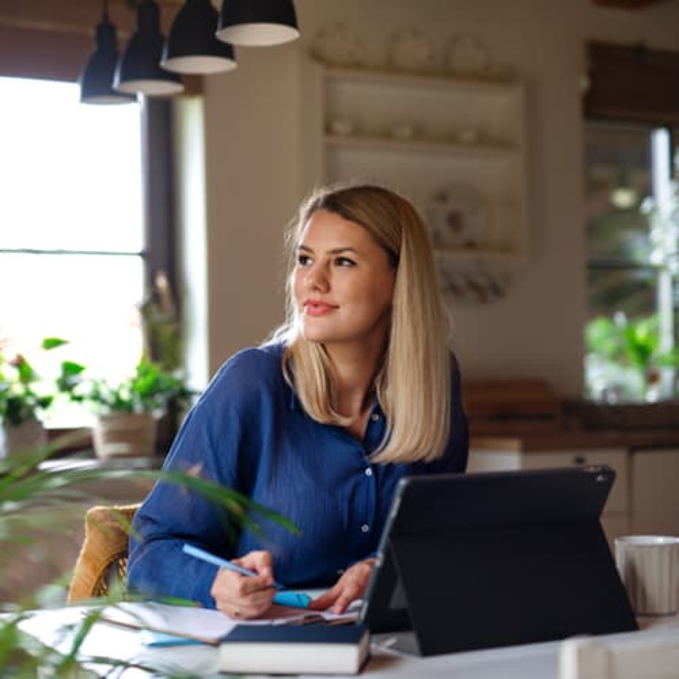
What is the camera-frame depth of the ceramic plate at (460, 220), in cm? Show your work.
Edge pixels: (457, 183), (457, 250)
True size parallel to the image plane ≈ 25.0 cm
Apparent size = 250 - 183 = 67 px
Focal length ≈ 1280 px
Depth = focal length * true size / apparent size = 1280 * 25.0 / 67 = 477.6 cm
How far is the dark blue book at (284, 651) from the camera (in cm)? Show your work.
Edge pixels: (218, 648), (370, 648)
True size parallel to the image plane ≈ 17.3 cm
Apparent size = 370 - 218 = 152 px
Depth = focal length * true size / apparent size = 1280 * 17.3 / 152 = 145.7 cm
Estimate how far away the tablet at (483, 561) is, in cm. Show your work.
Edge pixels: (362, 618), (624, 587)
True size parallel to the image plane ≈ 33.8 cm
Apparent size = sqrt((624 - 362)^2 + (618 - 587)^2) = 264 px
Depth = focal length * true size / apparent size = 1280 * 33.8 / 264 = 163.9 cm
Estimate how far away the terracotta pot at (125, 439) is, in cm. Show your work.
Edge pixels: (92, 435), (156, 435)
True size parallel to the image plane ≈ 20.8 cm
Apparent size = 156 - 92 = 64 px
Depth = focal length * true size / apparent size = 1280 * 20.8 / 64 = 416.0 cm
